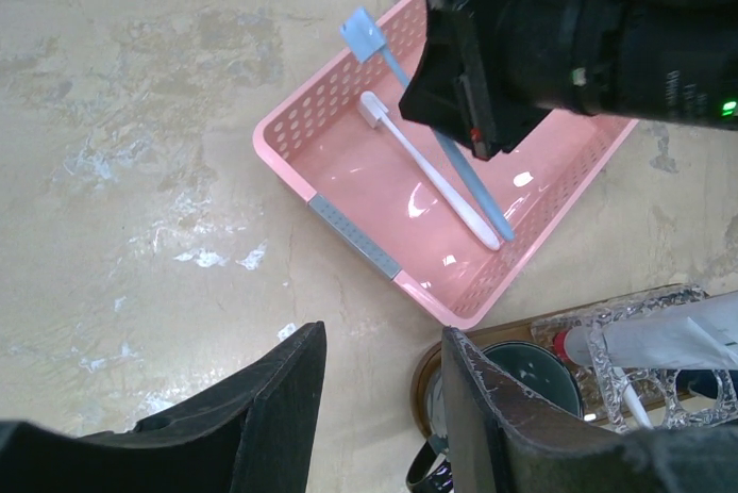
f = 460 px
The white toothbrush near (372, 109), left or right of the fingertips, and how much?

Left by 2.2 cm

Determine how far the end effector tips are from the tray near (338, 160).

29.3 cm

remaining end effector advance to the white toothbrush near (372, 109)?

29.0 cm

